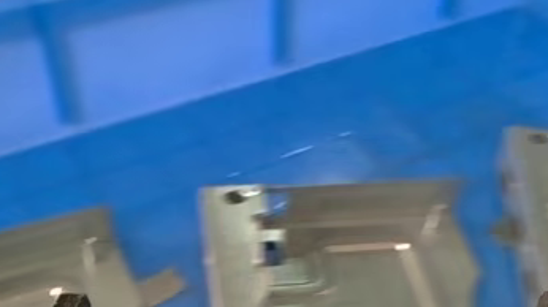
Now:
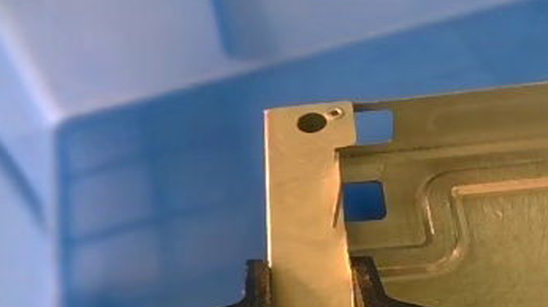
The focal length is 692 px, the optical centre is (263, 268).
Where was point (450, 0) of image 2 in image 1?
out of view
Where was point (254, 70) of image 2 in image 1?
out of view
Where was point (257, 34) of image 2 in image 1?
out of view
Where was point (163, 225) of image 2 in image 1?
out of view
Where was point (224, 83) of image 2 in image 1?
out of view
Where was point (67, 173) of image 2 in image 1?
out of view
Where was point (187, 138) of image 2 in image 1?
out of view
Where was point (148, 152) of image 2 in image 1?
out of view
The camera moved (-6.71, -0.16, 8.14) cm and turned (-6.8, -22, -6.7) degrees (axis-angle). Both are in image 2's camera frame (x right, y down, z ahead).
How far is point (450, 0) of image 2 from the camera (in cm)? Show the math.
In image 1: out of view, so can't triangulate
Depth: about 29.5 cm
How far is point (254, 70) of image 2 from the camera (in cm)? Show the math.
In image 1: out of view, so can't triangulate
Depth: about 30.5 cm
